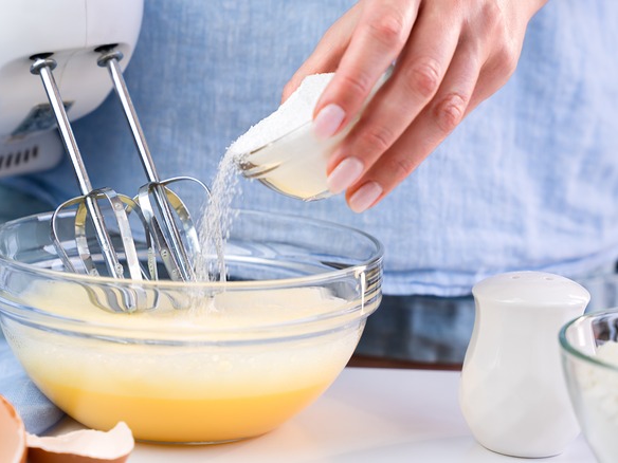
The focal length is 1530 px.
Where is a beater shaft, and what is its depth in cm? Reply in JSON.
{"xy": [156, 185], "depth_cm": 90.2}
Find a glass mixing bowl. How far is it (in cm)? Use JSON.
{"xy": [189, 329], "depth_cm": 82.7}
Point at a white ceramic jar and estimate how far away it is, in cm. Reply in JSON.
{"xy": [520, 365], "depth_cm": 84.3}
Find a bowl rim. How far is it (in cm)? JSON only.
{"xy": [191, 284], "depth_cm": 80.7}
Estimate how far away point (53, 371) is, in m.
0.86
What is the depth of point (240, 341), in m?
0.83
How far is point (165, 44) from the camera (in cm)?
108.5
